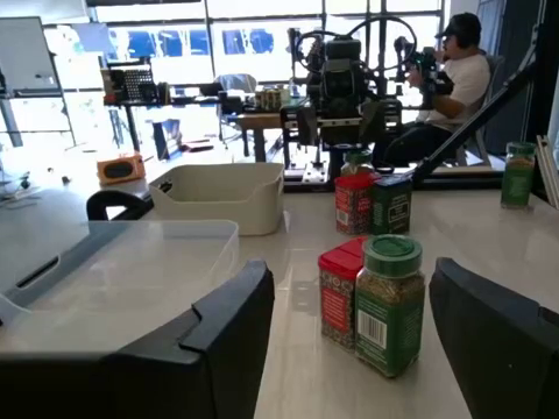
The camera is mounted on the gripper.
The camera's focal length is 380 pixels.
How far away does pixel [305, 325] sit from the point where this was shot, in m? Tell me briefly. Looking through the camera, pixel [305, 325] is about 0.31 m away.
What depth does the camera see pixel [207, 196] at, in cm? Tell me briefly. Pixel [207, 196] is at a depth of 61 cm.
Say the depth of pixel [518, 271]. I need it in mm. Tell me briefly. The z-distance from the camera to pixel [518, 271] is 357 mm.
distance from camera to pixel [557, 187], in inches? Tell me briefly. Pixel [557, 187] sits 21 in from the camera.
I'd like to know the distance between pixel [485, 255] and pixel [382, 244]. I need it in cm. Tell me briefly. The 3D distance between pixel [485, 255] and pixel [382, 244] comes to 20 cm.
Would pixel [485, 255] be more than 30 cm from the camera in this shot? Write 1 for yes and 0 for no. 1
